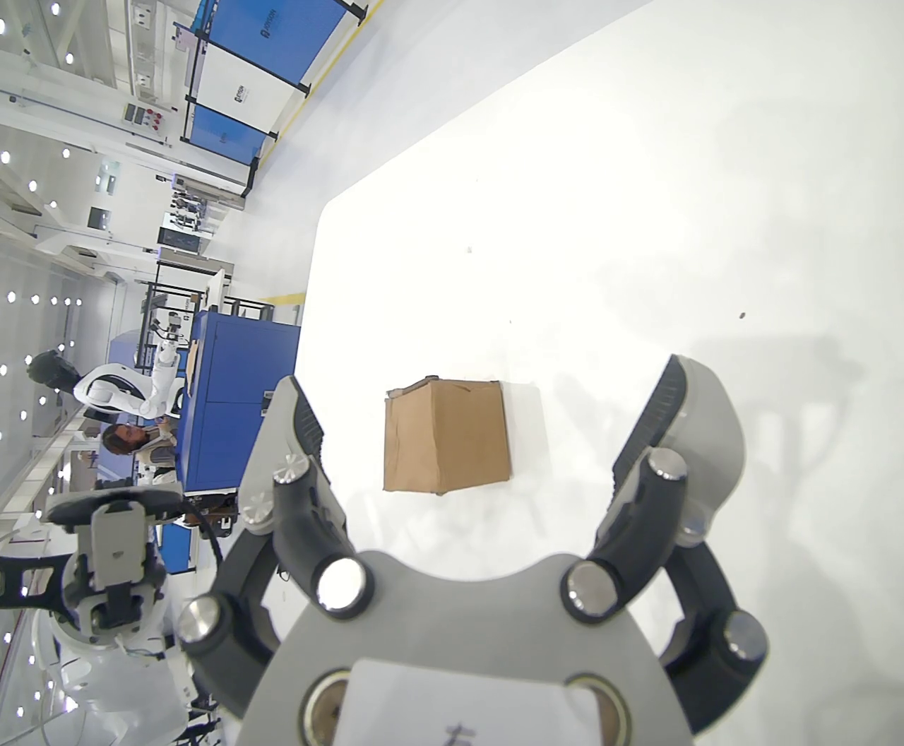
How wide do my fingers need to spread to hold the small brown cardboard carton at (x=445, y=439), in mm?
Around 107 millimetres
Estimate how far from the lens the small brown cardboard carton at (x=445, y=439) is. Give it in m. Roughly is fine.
Around 0.26 metres
